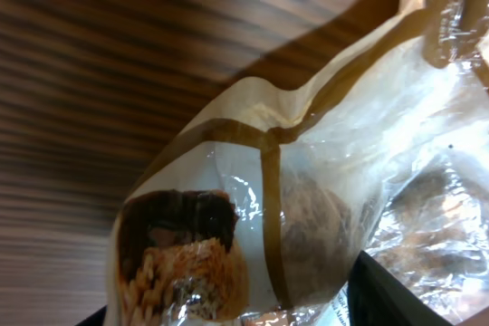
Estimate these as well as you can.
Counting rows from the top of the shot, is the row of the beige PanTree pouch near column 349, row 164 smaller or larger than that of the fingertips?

Smaller.

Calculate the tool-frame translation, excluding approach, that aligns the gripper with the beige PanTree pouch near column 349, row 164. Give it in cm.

Right 2.8 cm, then up 3.2 cm.

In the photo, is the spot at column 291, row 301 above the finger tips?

No.

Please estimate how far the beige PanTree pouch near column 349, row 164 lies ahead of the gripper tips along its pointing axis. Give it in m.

0.011 m.

